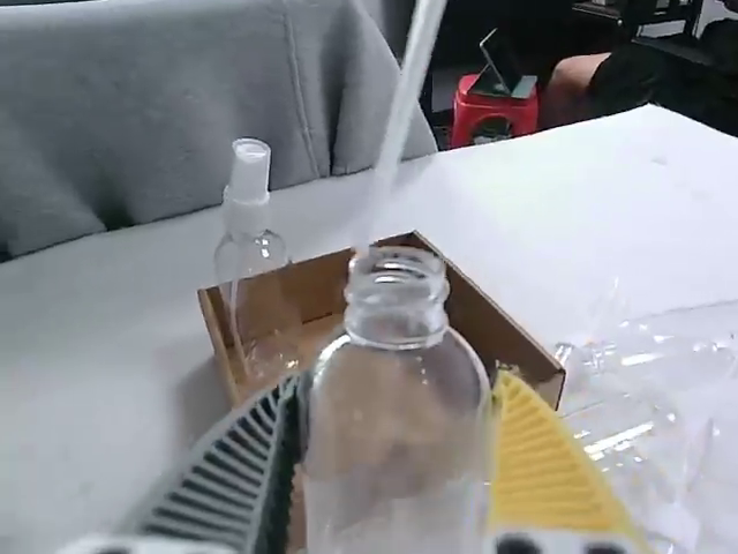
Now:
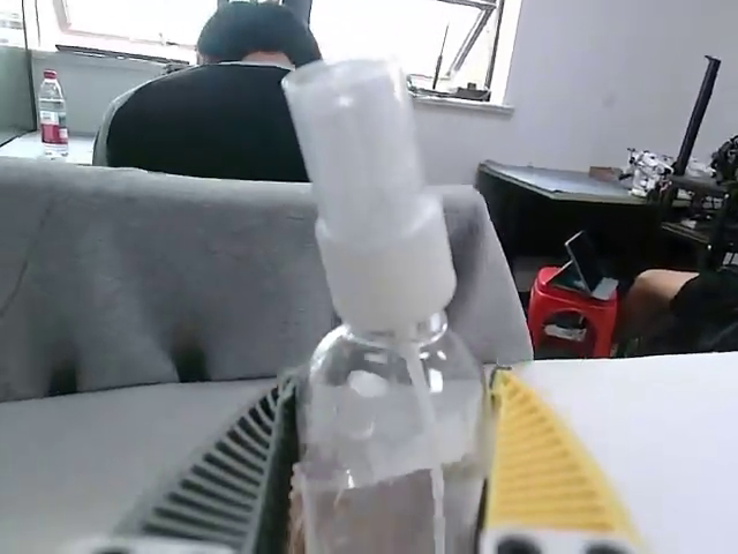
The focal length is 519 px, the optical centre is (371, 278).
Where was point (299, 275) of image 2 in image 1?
[186, 100]
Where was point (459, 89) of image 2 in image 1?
out of view
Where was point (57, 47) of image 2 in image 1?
out of view
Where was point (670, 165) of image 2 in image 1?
out of view
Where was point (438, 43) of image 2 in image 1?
out of view
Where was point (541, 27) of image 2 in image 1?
out of view
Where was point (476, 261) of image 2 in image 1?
[362, 56]
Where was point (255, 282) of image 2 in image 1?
[144, 115]
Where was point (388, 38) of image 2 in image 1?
out of view
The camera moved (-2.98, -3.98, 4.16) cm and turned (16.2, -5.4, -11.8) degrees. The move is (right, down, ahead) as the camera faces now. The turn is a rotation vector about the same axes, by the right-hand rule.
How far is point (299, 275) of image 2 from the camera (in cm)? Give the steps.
In image 1: (186, 100)
Lens distortion: small
With the camera's turn undone = (186, 100) rotated by (-16.2, 5.4, 11.8) degrees = (271, 229)
Disparity in y = 229 − 275 = -46 px
Pixels from centre = 229 − 278 = -49 px
Depth = (focal length × move down − pixels from centre × move ahead) / disparity = (519 × (-3.98) − (-49) × 4.16) / (-46) = (-2065.62 − (-203.84)) / (-46) = -1861.78 / (-46) = 40.5 cm
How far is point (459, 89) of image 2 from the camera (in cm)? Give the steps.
In image 1: out of view, so can't triangulate
Depth ≈ 220.2 cm
